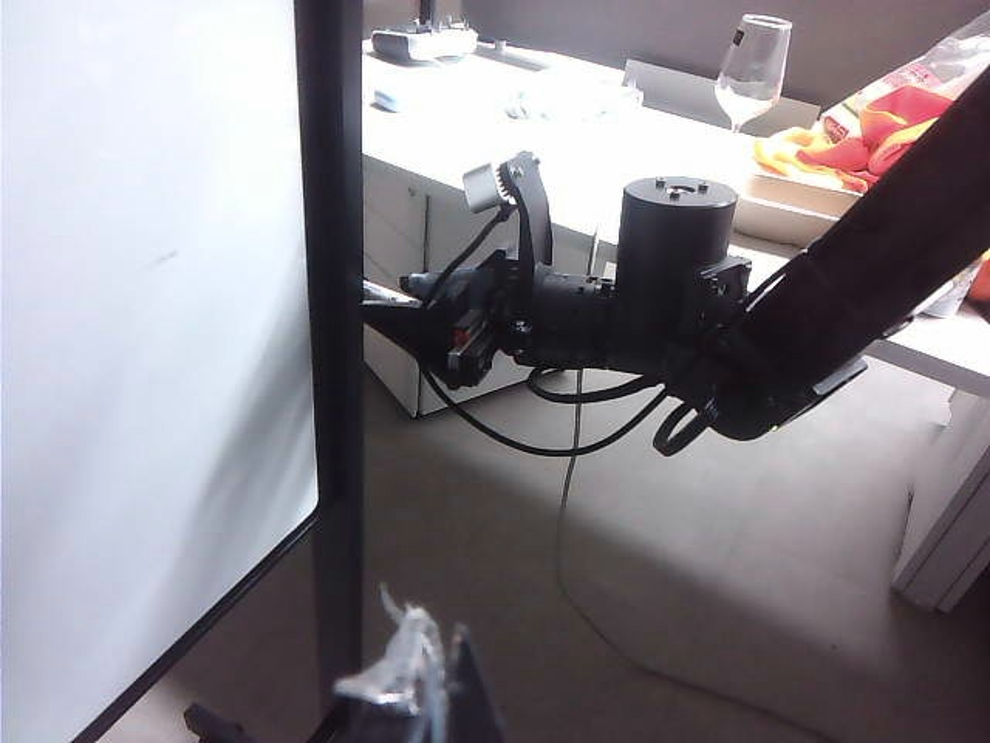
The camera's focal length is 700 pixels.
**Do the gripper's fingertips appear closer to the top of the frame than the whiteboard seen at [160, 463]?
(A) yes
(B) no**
(B)

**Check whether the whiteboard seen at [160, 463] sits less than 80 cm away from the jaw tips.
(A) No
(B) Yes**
(B)

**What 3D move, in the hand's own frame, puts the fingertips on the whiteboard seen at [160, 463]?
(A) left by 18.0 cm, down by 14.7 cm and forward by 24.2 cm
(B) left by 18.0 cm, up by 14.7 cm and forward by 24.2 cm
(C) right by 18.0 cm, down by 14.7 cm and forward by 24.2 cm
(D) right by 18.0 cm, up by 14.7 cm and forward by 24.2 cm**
(A)

